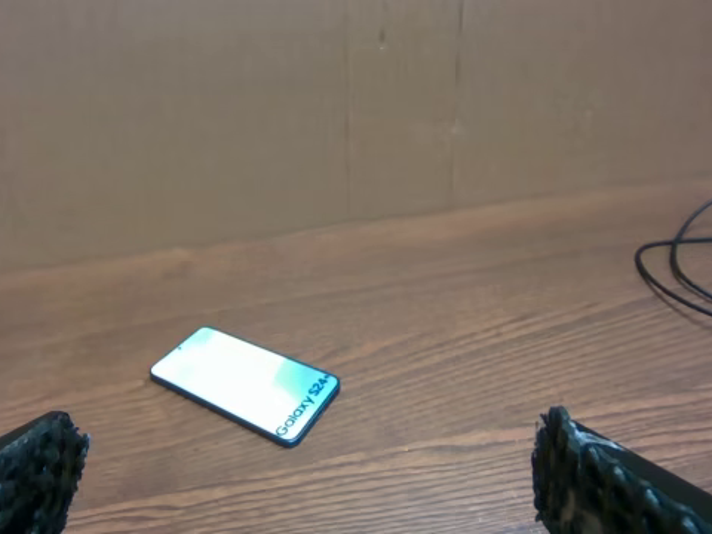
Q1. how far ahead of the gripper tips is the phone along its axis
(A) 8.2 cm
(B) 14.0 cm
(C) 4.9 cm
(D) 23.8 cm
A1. (D)

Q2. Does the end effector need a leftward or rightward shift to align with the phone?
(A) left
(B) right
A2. (A)

